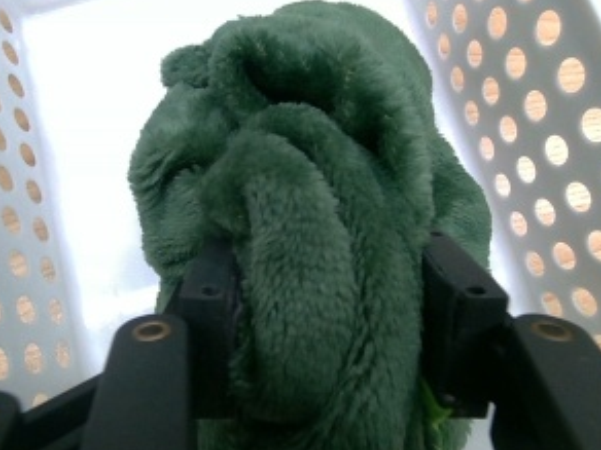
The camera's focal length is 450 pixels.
Judging by eye, point column 153, row 23 is 7.0in from the camera.
The depth at point column 517, row 48 is 5.3in.
Judging by eye, point column 85, row 25 is 6.9in from the camera.
Of the two, point column 420, row 23 and point column 373, row 399, the farther is point column 420, row 23.
Judging by eye, point column 31, row 317 is 4.7in from the camera.
The Euclidean distance from point column 31, row 317 to point column 373, row 399 measures 3.9in.
The vector from point column 420, row 23 to point column 567, row 70 has a length of 3.0in.
